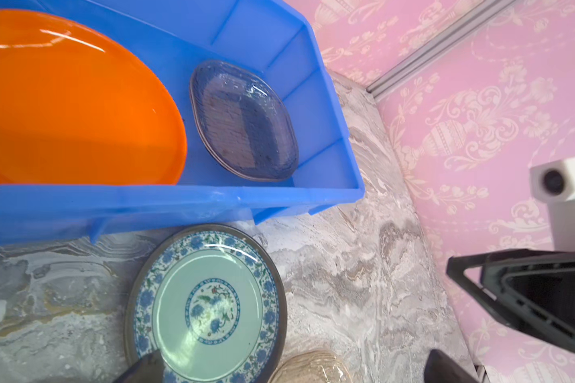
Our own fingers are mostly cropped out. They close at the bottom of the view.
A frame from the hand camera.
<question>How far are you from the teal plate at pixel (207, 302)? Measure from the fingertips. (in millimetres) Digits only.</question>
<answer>172</answer>
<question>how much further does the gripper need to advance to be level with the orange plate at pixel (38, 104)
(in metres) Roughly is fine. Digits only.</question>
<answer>0.14</answer>
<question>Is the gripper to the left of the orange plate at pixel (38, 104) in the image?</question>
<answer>no</answer>
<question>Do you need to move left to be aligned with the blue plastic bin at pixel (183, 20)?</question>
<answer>yes</answer>
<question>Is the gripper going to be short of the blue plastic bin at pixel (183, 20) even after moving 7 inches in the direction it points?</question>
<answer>yes</answer>
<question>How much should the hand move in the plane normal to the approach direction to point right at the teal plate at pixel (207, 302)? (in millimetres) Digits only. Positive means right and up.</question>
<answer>-79, -93</answer>
